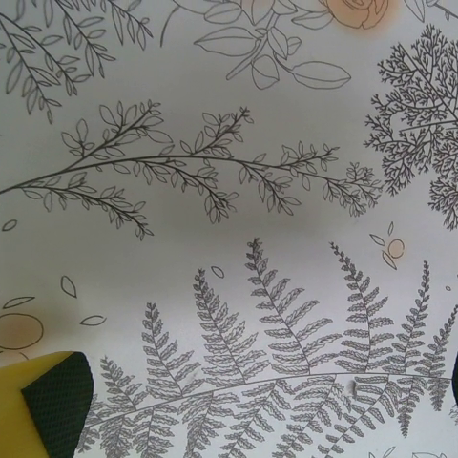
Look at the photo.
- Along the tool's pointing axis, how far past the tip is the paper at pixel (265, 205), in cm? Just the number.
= 4.1
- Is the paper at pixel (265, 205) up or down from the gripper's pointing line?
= up
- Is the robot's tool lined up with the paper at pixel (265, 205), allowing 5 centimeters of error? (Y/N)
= Y
